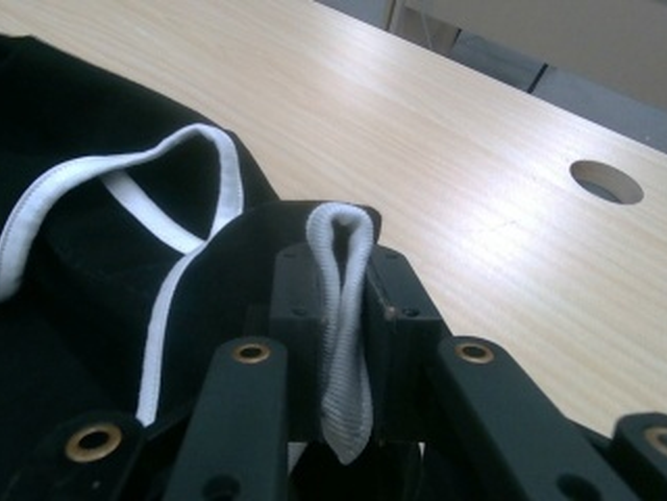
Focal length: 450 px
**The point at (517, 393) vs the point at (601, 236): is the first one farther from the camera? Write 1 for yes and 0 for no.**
0

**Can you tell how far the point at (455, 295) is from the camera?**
23.9 centimetres

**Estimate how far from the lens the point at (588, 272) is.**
26.8 centimetres

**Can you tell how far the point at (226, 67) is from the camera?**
36.0 centimetres

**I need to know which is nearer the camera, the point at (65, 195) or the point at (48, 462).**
the point at (48, 462)

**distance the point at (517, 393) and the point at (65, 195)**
17.6 centimetres

